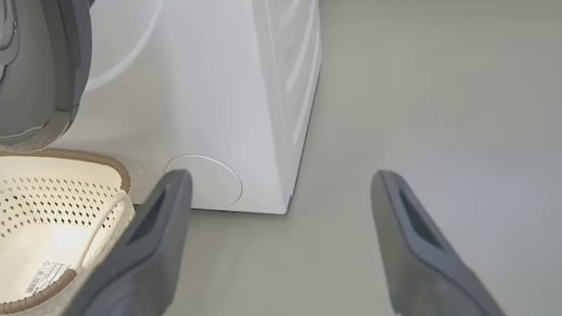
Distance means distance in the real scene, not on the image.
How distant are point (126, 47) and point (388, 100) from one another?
47.1 centimetres

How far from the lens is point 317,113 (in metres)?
0.780

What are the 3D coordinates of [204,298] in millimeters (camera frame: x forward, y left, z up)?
(544, 89, -165)

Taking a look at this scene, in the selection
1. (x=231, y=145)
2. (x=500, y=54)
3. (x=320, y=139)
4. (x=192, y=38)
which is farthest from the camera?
(x=500, y=54)

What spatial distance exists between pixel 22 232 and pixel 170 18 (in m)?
0.437

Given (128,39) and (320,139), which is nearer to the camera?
(128,39)

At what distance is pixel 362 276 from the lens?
21.13 inches

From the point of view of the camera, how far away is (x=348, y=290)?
0.527 meters

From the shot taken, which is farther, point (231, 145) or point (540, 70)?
point (540, 70)

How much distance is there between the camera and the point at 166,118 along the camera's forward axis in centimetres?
52.2

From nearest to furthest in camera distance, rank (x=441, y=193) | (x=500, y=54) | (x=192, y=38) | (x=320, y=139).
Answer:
(x=192, y=38), (x=441, y=193), (x=320, y=139), (x=500, y=54)

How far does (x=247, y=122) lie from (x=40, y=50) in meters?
0.234

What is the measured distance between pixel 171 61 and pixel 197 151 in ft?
0.418

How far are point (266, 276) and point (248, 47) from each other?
0.914 ft

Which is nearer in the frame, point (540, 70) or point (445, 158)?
point (445, 158)

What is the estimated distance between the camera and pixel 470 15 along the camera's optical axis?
0.957m

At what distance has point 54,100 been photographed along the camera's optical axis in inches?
14.05

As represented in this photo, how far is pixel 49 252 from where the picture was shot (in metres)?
0.637

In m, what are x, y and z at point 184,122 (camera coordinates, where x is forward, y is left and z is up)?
(0.521, 0.112, 0.041)

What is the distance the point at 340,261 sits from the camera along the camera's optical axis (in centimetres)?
55.6

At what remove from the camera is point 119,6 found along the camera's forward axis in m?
0.450

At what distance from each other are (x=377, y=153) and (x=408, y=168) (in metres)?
0.051

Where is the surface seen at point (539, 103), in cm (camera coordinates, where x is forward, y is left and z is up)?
(72.4, -41.8, 8.7)
